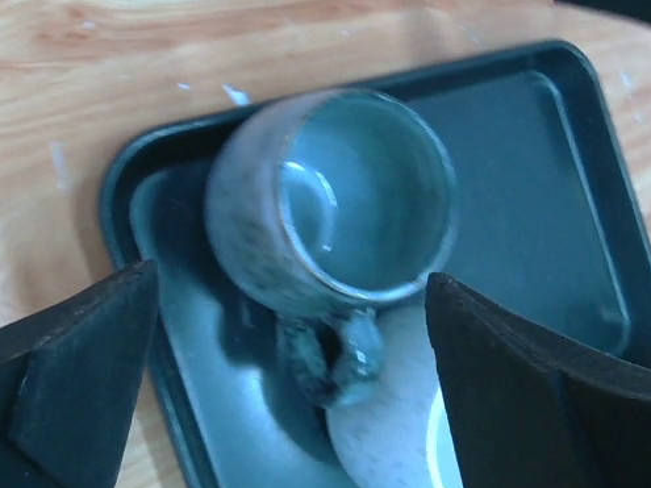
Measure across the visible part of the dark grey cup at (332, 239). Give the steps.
Real size: about 9.6 cm
Opposite edges: (248, 295), (448, 164)
Size in the image = sqrt((448 - 248)^2 + (295 - 164)^2) = 239 px
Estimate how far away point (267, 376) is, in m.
0.257
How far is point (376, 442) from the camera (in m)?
0.208
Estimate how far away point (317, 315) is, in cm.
20.4
